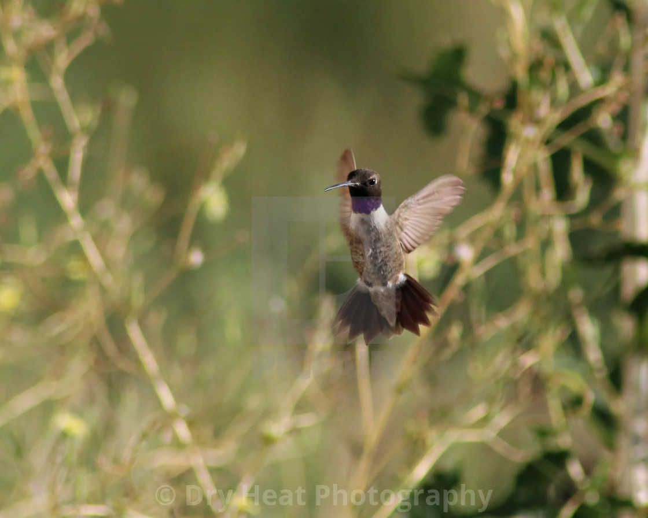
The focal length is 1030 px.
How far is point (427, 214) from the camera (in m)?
0.48
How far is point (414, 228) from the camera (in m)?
0.49
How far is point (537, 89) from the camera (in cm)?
64.9
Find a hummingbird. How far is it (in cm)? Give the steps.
Pixel: (388, 252)
Endpoints: (374, 337), (378, 176)
Apparent size = sqrt((378 - 374)^2 + (337 - 176)^2) = 161 px
Real size: about 7.3 cm
Depth = focal length * real size / apparent size = 1030 * 7.3 / 161 = 46.7 cm
